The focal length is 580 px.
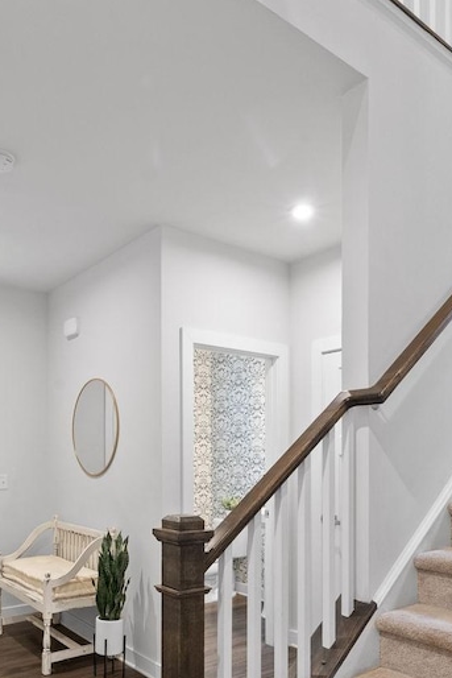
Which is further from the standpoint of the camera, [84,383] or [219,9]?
[84,383]

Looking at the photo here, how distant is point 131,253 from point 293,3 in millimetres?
2155

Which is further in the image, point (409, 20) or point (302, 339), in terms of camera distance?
point (302, 339)

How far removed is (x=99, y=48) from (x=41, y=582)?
290cm

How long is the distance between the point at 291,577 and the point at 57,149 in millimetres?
3247

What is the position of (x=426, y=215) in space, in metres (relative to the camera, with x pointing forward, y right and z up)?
(2.57, 0.81, 0.47)

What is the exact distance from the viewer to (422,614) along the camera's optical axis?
1940 millimetres

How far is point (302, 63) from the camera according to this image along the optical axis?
2.37 meters

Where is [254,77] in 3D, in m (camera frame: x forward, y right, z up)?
(2.46, 0.10, 0.96)

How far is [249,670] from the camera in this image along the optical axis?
5.22 ft

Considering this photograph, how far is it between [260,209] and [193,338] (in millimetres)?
863

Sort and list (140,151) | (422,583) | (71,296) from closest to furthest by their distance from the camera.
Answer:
1. (422,583)
2. (140,151)
3. (71,296)

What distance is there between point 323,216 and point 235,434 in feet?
8.60

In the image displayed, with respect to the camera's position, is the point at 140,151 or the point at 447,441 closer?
the point at 447,441

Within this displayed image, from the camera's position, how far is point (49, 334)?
505 centimetres

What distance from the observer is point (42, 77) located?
8.01ft

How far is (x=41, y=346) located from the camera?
5.03 metres

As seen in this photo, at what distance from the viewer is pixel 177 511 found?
3.42 meters

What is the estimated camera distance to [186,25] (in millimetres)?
2205

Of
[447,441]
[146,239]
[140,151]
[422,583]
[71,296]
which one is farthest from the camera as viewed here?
[71,296]

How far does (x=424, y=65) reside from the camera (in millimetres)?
2688

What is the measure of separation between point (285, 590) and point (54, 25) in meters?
2.05

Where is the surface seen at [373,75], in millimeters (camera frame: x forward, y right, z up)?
(2433, 540, 941)
